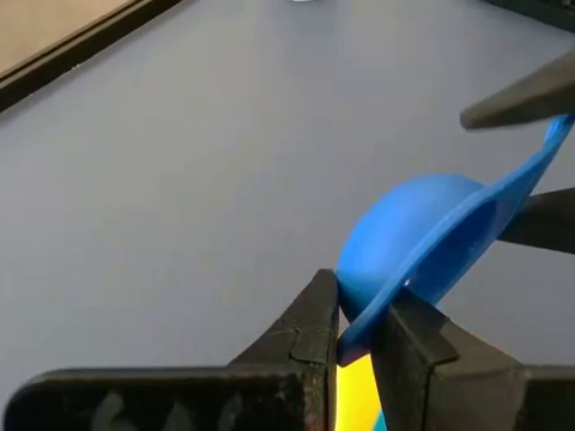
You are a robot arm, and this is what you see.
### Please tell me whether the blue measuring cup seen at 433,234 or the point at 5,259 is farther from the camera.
point at 5,259

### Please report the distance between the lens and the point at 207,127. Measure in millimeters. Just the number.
349

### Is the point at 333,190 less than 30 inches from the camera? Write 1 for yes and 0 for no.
1

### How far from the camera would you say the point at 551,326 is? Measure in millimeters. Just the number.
249

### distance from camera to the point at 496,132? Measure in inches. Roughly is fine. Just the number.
13

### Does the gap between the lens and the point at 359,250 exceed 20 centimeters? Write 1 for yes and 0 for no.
0

